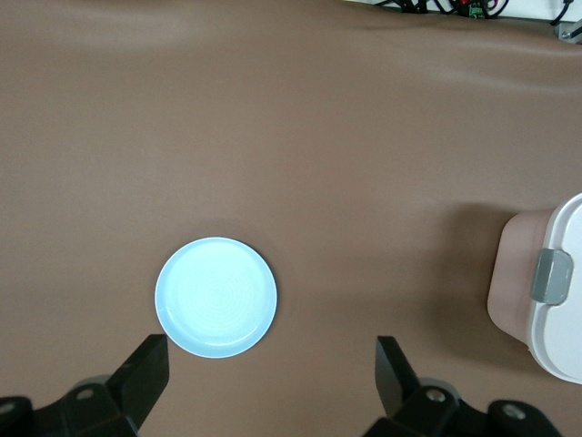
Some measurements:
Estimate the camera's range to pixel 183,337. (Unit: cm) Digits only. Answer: 54.6
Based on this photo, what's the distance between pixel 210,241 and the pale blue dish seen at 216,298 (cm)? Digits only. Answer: 8.9
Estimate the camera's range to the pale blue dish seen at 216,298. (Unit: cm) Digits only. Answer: 55.3
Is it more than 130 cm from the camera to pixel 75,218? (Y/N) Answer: N
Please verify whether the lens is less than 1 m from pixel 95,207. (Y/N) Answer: Y
